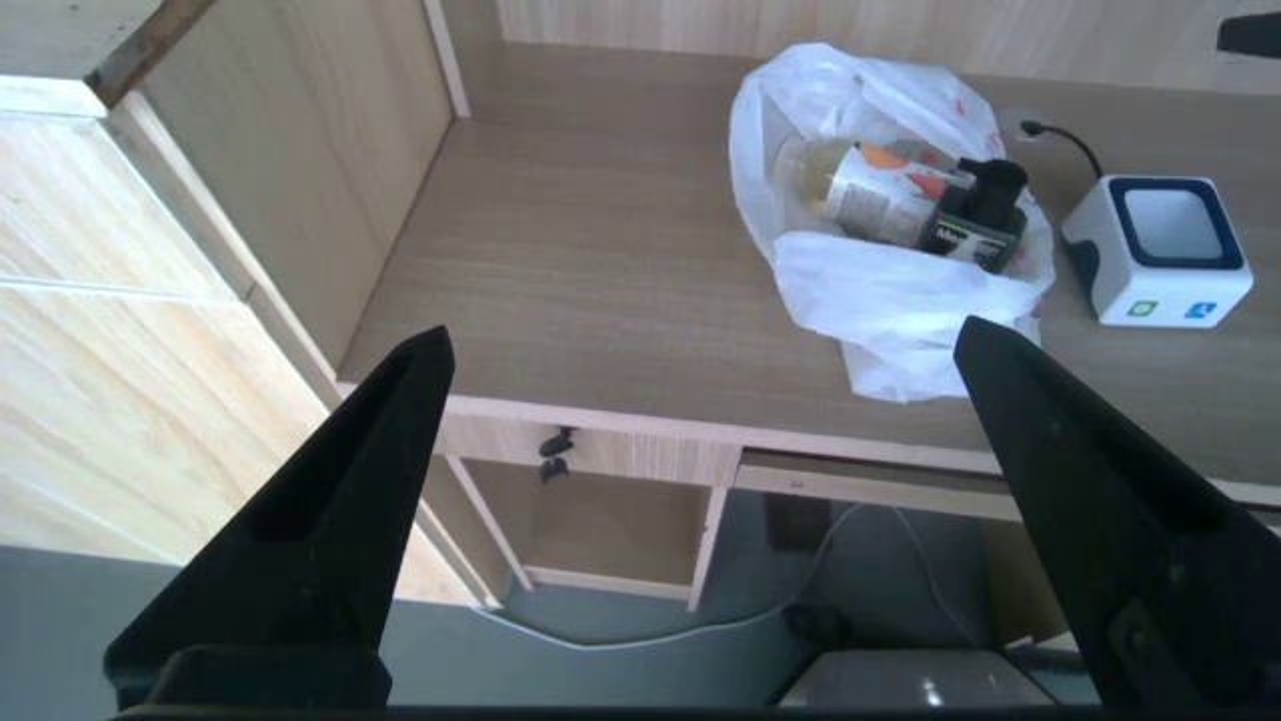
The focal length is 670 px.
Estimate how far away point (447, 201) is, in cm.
61.8
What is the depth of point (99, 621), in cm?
113.5
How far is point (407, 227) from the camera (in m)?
0.599
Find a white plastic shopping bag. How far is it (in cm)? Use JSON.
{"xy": [883, 297], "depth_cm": 41.0}
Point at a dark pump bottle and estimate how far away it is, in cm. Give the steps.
Position in the image: (971, 231)
Edge pixels: (942, 198), (1026, 224)
Span in the image = √((1026 − 942)² + (224 − 198)²) = 88 px
Actual span ≈ 6.1 cm
Depth = focal length × actual span ÷ span in the image = 670 × 6.1 ÷ 88 = 46.4 cm
